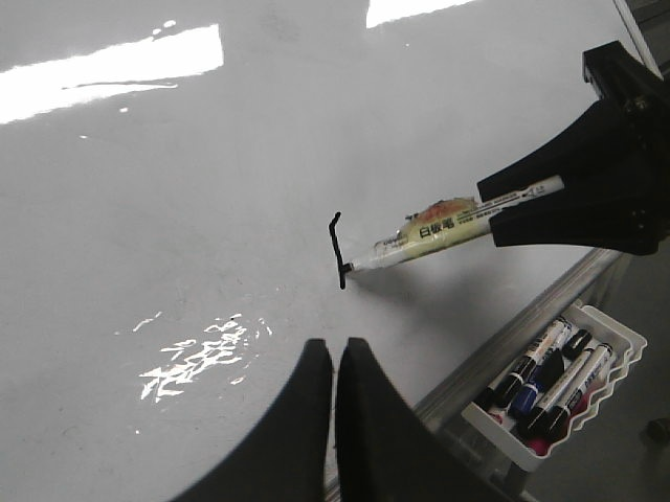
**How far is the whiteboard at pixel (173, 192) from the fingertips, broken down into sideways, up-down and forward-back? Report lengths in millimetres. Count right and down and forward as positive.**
(-71, -6, 127)

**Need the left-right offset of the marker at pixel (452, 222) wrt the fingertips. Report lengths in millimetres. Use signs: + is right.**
60

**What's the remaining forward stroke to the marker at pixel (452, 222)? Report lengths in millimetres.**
139

